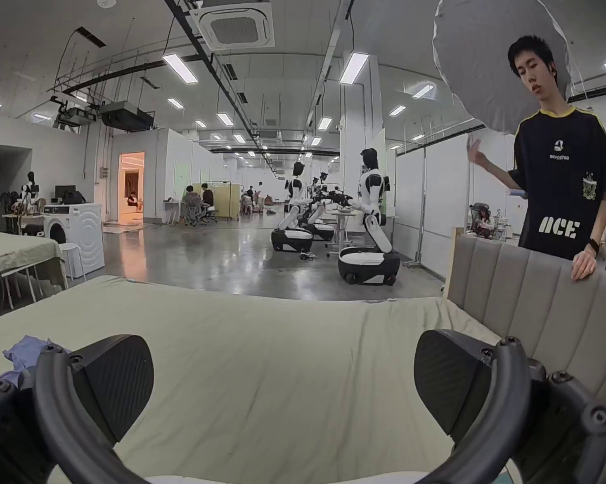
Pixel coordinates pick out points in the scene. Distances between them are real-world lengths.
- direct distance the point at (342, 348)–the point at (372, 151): 237 centimeters
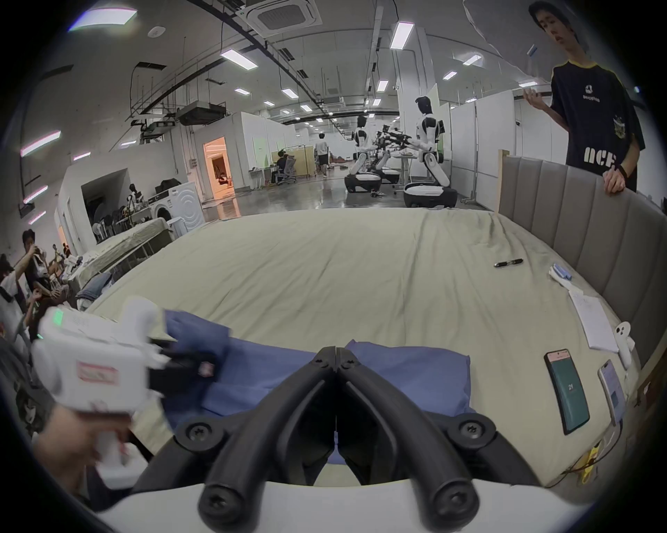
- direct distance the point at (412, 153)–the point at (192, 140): 775 centimeters
